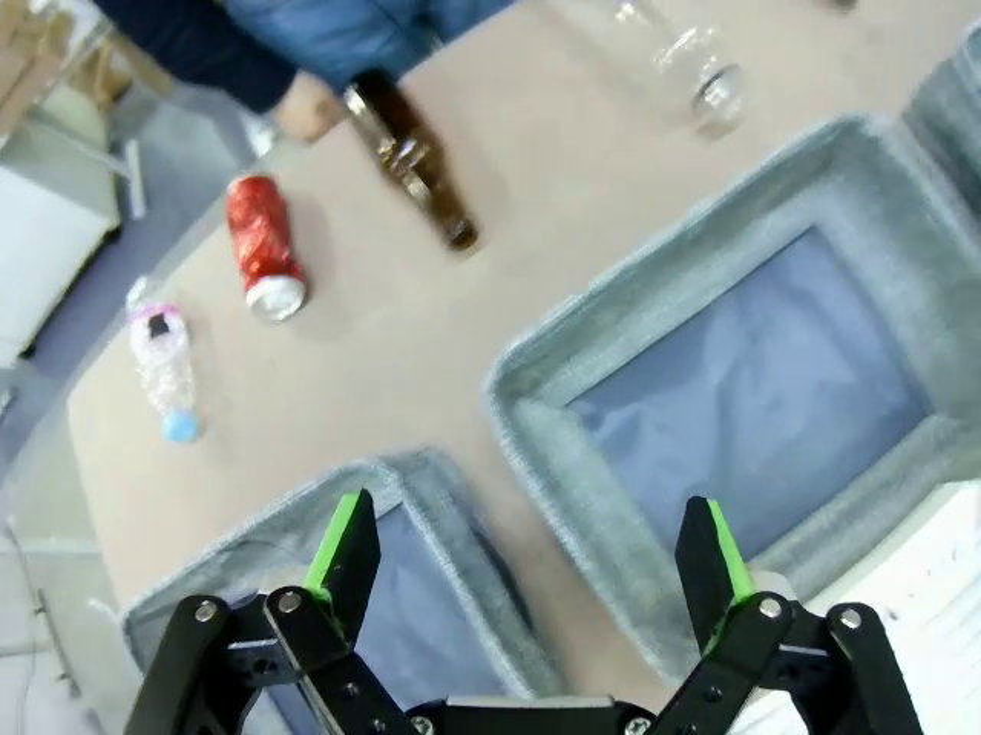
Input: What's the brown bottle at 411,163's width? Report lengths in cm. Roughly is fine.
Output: 5 centimetres
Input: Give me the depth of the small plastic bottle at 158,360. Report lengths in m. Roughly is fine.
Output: 0.45 metres
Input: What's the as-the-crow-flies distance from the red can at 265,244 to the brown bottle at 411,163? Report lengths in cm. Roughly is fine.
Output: 14 centimetres
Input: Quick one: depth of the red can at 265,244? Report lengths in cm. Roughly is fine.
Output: 43 centimetres
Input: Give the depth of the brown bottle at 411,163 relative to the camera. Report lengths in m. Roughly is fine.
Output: 0.40 metres
